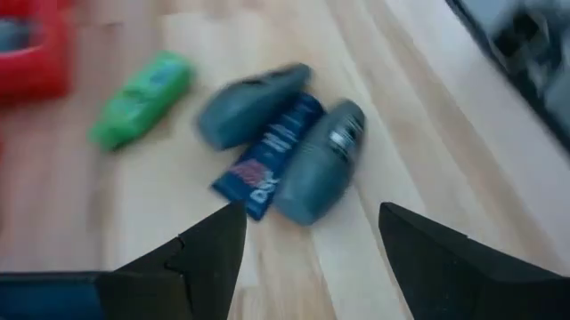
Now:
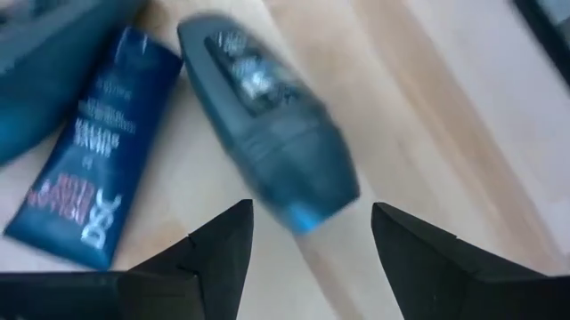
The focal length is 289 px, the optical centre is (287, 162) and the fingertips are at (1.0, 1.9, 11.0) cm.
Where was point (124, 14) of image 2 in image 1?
[302, 86]
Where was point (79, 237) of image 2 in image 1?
[249, 195]
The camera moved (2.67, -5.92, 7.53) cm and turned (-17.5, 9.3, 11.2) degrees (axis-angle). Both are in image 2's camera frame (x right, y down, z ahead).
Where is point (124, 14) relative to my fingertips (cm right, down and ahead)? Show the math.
Match in image 1: (302, 86)
Lens distortion: small
With the camera's turn undone = (302, 86) rotated by (17.5, -9.3, -11.2) degrees = (227, -18)
Shift in x = 227 - 124 = 103 px
Pixels from centre = 227 - 287 = -60 px
Depth = (focal length * move right - pixels from centre * move ahead) / shift = (289 * 2.67 - (-60) * 7.53) / 103 = (771.63 - (-451.8)) / 103 = 1223.43 / 103 = 11.9 cm
Right of the camera = (x - centre x) * depth / focal length = (124 - 287) * 11.9 / 289 = -6.7 cm
Down from the camera = (y - centre y) * depth / focal length = (14 - 162) * 11.9 / 289 = -6.1 cm
Offset = (right, down, depth) - fingertips = (-6.7, -6.1, 11.9) - (1.0, 1.9, 11.0) = (-7.7, -8.0, 0.9) cm
Between the fingers? no
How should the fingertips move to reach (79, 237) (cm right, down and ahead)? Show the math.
Match in image 1: (249, 195)
Lens distortion: small
With the camera's turn undone = (249, 195) rotated by (17.5, -9.3, -11.2) degrees = (198, 118)
Shift in x = 198 - 79 = 119 px
Pixels from centre = 198 - 287 = -89 px
Depth = (focal length * move right - pixels from centre * move ahead) / shift = (289 * 2.67 - (-89) * 7.53) / 119 = (771.63 - (-670.17)) / 119 = 1441.8 / 119 = 12.1 cm
Right of the camera = (x - centre x) * depth / focal length = (79 - 287) * 12.1 / 289 = -8.7 cm
Down from the camera = (y - centre y) * depth / focal length = (237 - 162) * 12.1 / 289 = 3.1 cm
Offset = (right, down, depth) - fingertips = (-8.7, 3.1, 12.1) - (1.0, 1.9, 11.0) = (-9.7, 1.2, 1.1) cm
Between the fingers? no
